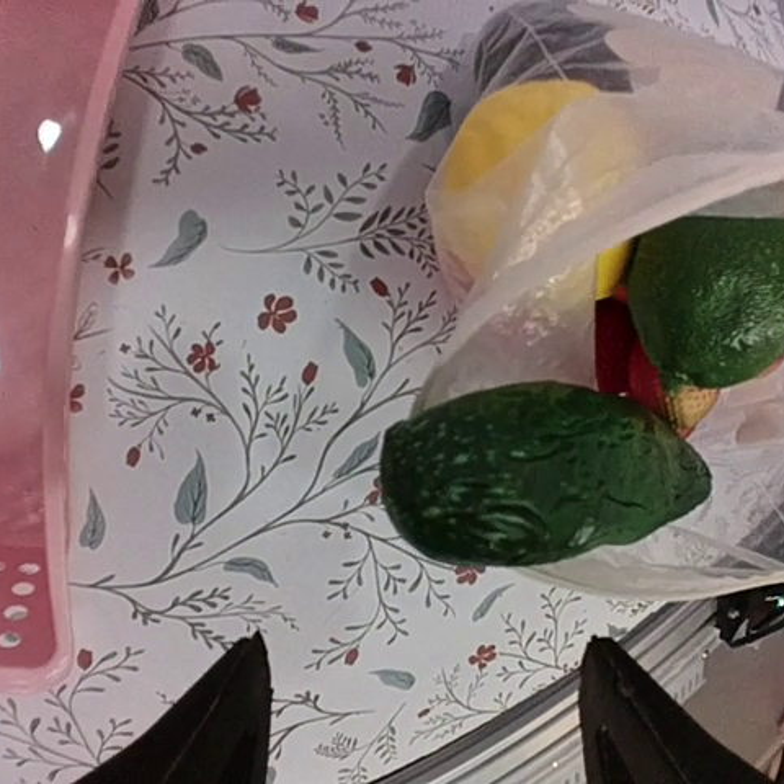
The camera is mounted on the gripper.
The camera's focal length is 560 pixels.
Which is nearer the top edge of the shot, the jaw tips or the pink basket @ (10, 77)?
The pink basket @ (10, 77) is nearer the top of the shot than the jaw tips.

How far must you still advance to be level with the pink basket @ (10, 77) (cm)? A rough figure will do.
Roughly 13 cm ahead of the tips.

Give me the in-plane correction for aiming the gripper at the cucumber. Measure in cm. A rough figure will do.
Translate 2 cm right and 3 cm up.

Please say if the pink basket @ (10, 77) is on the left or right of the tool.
Confirmed: left.

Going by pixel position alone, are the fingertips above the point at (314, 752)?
Yes.

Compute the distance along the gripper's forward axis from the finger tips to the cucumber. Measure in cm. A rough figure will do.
2 cm in the pointing direction.

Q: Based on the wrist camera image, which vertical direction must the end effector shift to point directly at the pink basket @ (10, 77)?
Should be up.

